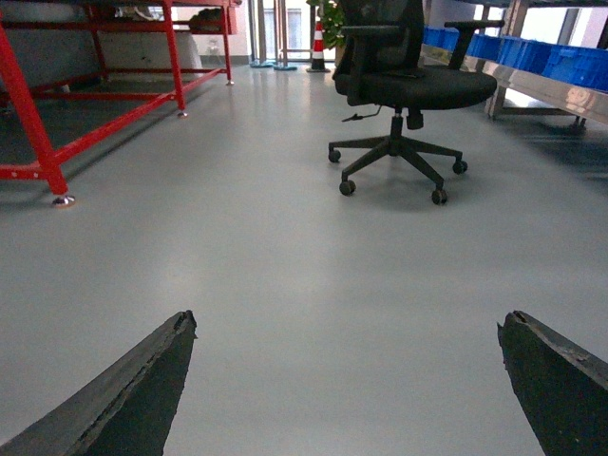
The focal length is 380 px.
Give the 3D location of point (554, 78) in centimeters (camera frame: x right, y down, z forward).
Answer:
(112.0, -73.3, 174.1)

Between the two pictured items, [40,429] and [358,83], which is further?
[358,83]

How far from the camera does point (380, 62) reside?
1580 mm

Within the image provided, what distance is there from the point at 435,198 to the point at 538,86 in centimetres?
92.3

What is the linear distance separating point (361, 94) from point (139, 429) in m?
1.442

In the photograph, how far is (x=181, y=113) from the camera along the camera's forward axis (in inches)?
101.01

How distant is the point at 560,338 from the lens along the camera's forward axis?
82 mm

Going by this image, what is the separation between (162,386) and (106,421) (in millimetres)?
17

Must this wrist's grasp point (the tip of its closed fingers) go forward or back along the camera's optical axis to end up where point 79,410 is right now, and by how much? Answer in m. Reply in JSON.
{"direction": "back", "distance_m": 0.034}

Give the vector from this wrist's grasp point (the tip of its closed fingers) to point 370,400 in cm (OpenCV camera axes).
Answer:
(10.3, 29.8, 63.3)

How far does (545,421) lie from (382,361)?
30.51 inches

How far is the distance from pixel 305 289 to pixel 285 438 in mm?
415

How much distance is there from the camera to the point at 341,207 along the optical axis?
4.698 feet

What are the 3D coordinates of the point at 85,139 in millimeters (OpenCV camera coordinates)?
(-991, -425, 1639)

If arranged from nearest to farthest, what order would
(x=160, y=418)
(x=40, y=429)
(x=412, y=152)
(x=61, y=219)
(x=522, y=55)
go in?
1. (x=40, y=429)
2. (x=160, y=418)
3. (x=61, y=219)
4. (x=412, y=152)
5. (x=522, y=55)

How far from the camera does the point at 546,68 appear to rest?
70.77 inches

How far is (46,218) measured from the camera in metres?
1.337

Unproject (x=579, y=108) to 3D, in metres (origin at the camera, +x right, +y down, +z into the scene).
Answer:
(1.108, -0.530, 1.559)

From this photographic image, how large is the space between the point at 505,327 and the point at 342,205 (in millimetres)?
1358

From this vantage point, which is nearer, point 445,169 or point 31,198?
point 31,198

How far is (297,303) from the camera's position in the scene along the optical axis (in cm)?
97.4

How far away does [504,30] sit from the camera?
2336mm

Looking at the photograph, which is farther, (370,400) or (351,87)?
(351,87)

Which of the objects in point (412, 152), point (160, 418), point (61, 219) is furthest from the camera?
point (412, 152)

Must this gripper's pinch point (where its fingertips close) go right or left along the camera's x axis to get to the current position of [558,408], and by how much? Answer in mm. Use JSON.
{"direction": "right", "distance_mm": 43}

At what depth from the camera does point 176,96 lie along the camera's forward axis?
2490 mm

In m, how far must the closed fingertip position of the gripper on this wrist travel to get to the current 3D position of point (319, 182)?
1.554
